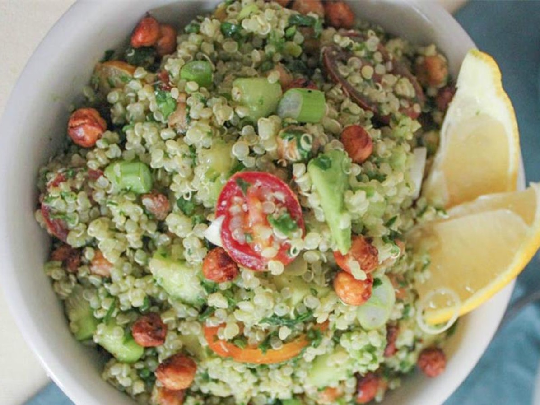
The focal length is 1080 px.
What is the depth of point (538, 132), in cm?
49.6
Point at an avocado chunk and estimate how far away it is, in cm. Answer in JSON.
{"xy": [332, 194], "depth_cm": 34.7}
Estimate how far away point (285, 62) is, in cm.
39.4
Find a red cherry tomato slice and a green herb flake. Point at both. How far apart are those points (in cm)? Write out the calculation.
Red cherry tomato slice: at (258, 219), depth ≈ 34.9 cm
Green herb flake: at (286, 320), depth ≈ 37.0 cm
Difference in the image plane ≈ 3.5 cm
Depth difference = 37.0 - 34.9 = 2.1 cm
Straight-line distance = sqrt(difference in the image plane^2 + depth difference^2) = sqrt(3.5^2 + 2.1^2) = 4.1 cm
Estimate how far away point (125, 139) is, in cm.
38.6
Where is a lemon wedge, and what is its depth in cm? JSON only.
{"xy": [483, 245], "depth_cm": 41.3}
